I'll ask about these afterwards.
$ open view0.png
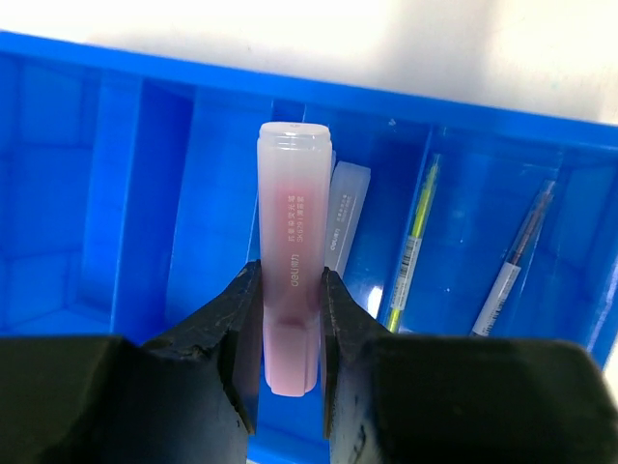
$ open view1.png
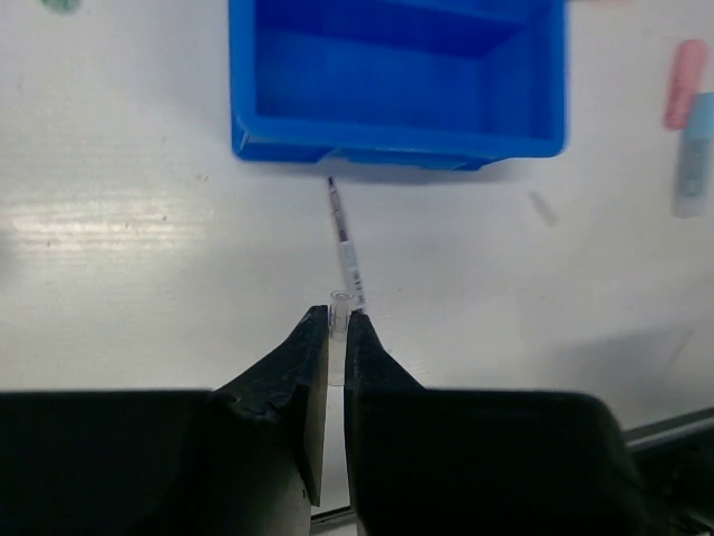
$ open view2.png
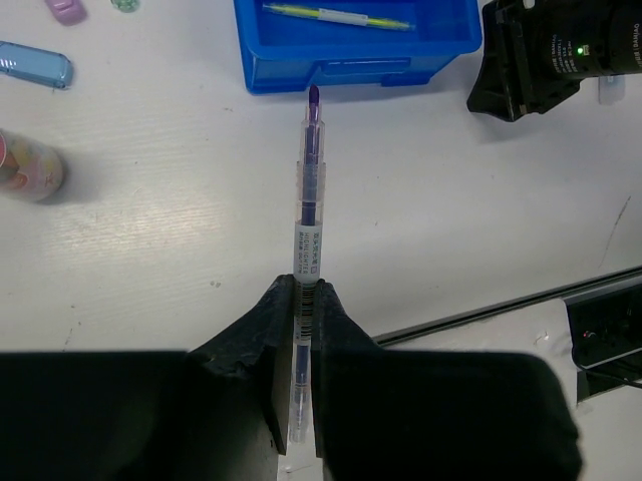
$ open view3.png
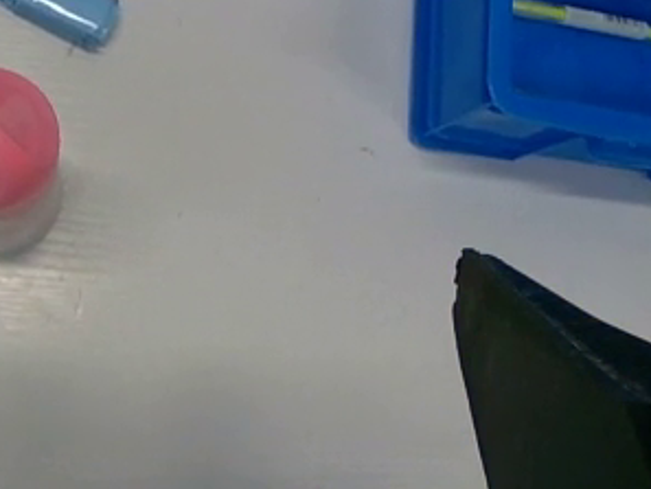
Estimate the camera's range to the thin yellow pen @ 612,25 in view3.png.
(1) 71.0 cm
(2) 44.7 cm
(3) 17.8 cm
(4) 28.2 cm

(2) 44.7 cm

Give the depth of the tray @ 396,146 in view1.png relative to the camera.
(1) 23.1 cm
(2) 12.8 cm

(1) 23.1 cm

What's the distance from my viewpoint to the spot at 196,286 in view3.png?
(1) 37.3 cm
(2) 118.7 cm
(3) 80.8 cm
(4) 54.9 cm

(1) 37.3 cm

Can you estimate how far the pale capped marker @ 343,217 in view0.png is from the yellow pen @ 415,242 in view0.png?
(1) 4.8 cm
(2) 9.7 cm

(1) 4.8 cm

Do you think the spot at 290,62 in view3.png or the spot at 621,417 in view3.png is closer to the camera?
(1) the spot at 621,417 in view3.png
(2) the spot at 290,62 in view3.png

(1) the spot at 621,417 in view3.png

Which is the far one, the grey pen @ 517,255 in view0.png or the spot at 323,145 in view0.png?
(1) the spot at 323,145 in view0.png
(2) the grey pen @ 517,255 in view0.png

(2) the grey pen @ 517,255 in view0.png

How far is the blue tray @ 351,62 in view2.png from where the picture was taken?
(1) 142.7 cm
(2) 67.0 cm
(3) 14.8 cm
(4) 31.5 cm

(4) 31.5 cm

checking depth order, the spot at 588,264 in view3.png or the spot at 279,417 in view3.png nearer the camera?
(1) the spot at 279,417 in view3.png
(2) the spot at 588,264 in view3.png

(1) the spot at 279,417 in view3.png

